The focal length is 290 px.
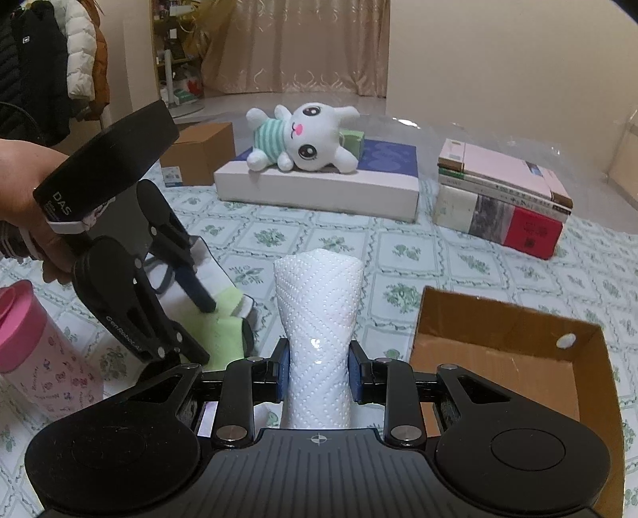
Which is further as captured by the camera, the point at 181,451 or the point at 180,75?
the point at 180,75

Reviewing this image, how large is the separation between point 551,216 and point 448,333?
28.6 centimetres

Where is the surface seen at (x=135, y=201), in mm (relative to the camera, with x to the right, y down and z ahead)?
(-136, -55, 189)

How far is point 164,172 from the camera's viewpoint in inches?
22.41

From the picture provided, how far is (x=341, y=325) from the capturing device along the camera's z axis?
134mm

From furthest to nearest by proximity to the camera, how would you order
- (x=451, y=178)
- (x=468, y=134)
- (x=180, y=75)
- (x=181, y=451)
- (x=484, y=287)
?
(x=180, y=75), (x=468, y=134), (x=451, y=178), (x=484, y=287), (x=181, y=451)

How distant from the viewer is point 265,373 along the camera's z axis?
0.326 feet

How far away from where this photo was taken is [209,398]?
0.088 m

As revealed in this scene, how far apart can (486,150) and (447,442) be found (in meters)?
0.585

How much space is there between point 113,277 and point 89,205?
1.88 inches

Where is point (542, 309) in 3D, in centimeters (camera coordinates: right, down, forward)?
(29.3, 4.4, 30.7)

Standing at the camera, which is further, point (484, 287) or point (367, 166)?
point (367, 166)

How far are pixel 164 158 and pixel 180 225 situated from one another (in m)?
0.417

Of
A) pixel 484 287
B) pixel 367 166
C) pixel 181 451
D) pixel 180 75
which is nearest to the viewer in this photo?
pixel 181 451

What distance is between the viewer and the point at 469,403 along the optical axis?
2.44 inches

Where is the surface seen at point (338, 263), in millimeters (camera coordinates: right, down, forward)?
(10, -6, 150)

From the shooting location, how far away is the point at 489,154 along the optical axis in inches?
17.90

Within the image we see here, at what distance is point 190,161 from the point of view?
0.550m

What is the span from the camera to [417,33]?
2.798ft

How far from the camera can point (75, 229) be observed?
0.418ft

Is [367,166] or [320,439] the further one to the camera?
[367,166]

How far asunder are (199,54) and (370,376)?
2.445 metres

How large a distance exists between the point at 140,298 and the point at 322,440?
170mm
